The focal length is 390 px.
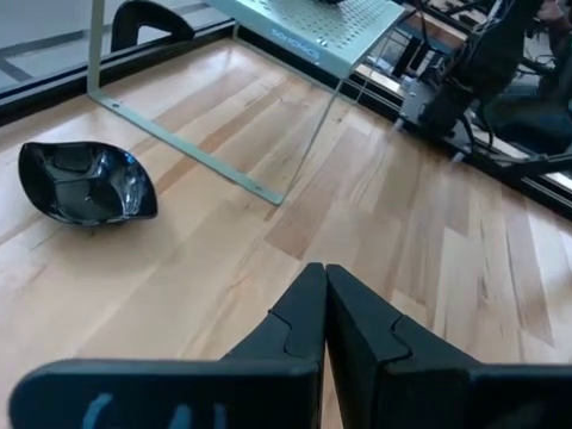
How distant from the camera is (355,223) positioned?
401 millimetres

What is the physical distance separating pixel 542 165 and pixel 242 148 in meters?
0.461

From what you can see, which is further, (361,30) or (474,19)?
(474,19)

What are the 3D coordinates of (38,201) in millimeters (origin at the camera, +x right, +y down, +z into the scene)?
(-167, -8, 262)

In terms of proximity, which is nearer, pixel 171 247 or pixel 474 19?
pixel 171 247

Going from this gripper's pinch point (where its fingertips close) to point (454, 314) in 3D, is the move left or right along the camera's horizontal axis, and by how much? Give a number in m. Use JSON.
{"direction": "right", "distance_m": 0.147}

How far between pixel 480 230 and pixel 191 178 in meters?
0.358

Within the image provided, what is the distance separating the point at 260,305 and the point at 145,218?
106 mm

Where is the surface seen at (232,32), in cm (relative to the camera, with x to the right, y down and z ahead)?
(-8.5, -29.2, 62.2)

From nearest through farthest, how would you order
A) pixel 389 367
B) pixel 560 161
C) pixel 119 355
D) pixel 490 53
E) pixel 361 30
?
1. pixel 389 367
2. pixel 119 355
3. pixel 361 30
4. pixel 490 53
5. pixel 560 161

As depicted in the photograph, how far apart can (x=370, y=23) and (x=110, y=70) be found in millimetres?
277

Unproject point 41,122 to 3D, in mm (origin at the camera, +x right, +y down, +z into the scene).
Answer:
(-216, -81, 343)

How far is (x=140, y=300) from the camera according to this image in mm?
261

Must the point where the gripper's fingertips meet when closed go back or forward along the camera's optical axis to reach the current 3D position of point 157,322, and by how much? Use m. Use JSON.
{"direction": "forward", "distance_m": 0.146}

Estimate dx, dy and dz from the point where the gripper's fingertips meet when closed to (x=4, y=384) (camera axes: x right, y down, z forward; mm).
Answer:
(-160, 69, 93)

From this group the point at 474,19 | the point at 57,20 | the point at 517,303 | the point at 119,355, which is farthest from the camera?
the point at 57,20

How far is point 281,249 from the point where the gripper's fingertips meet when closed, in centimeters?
23.1

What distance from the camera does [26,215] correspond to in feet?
0.903

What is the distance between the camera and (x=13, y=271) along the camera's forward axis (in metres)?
0.245

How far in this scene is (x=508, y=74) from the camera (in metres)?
0.520

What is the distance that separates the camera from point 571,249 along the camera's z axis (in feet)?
1.729

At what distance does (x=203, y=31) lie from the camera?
557 mm

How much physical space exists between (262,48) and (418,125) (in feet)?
0.919

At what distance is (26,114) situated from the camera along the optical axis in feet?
1.117

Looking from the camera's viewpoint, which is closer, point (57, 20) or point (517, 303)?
point (517, 303)

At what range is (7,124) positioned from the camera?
12.87 inches

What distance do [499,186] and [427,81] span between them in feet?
0.824
